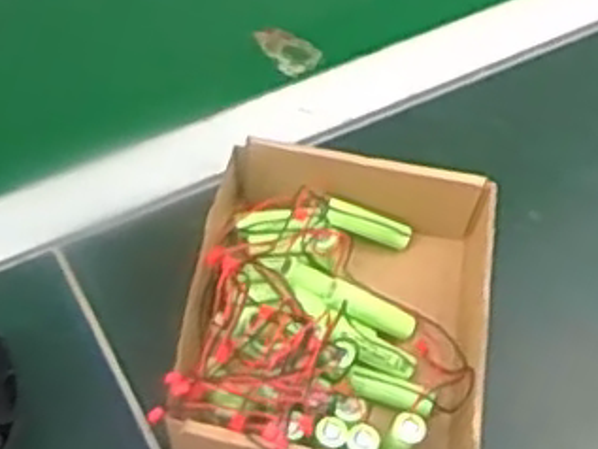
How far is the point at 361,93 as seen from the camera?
2.089ft

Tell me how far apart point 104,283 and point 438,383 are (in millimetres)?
189

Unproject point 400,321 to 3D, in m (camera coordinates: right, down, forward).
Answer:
(0.052, 0.050, 0.541)

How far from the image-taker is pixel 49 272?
55.6 centimetres

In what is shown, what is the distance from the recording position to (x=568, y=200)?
0.61 metres

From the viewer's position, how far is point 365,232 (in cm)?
56.7

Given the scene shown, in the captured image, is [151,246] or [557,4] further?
[557,4]

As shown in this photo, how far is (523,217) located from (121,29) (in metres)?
0.48

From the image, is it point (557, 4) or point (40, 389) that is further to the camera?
point (557, 4)

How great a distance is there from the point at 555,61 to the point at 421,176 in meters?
0.16

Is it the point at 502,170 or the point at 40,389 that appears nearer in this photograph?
the point at 40,389

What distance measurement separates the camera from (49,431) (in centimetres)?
50.4

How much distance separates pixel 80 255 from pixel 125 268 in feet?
0.09

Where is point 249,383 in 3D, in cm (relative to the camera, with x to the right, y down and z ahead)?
(-2.2, 7.0, 46.7)

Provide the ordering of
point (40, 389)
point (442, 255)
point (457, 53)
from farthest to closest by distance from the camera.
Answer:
1. point (457, 53)
2. point (442, 255)
3. point (40, 389)

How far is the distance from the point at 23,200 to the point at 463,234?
248 millimetres

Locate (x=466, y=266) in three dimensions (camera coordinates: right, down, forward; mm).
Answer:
(91, 23, 571)

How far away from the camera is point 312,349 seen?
0.47m

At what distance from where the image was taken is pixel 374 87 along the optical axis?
2.101ft

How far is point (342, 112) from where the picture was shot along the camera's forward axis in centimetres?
62.5

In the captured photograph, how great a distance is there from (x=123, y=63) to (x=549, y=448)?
57.7 cm

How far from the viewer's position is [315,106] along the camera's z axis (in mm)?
622

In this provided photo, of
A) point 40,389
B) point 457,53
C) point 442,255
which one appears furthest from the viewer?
point 457,53
